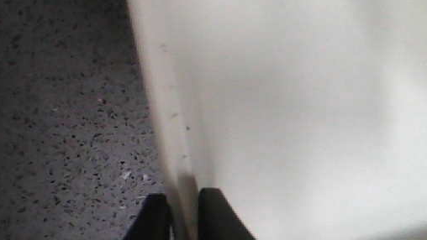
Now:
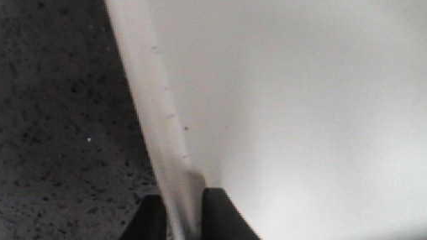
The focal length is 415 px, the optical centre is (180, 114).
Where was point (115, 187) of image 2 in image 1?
[40, 191]
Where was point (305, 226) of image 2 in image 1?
hidden
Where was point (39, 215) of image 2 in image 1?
out of view
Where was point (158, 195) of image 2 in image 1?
on the gripper
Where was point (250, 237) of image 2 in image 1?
on the gripper
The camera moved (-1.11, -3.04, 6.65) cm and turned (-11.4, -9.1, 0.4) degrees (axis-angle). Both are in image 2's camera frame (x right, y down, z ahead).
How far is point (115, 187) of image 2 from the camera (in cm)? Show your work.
Same point in image 1: (40, 191)
Lens distortion: small
With the camera's turn undone = (40, 191) rotated by (11.4, 9.1, -0.4) degrees = (112, 107)
Shift in y = 107 - 187 = -80 px
Pixels from centre = 107 - 114 = -7 px
Depth = (focal length * move down - pixels from centre * move ahead) / shift = (415 * (-3.04) - (-7) * 6.65) / (-80) = (-1261.6 - (-46.55)) / (-80) = -1215.05 / (-80) = 15.2 cm
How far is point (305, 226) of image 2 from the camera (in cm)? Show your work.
Same point in image 1: hidden, so can't triangulate
Depth: about 15.1 cm
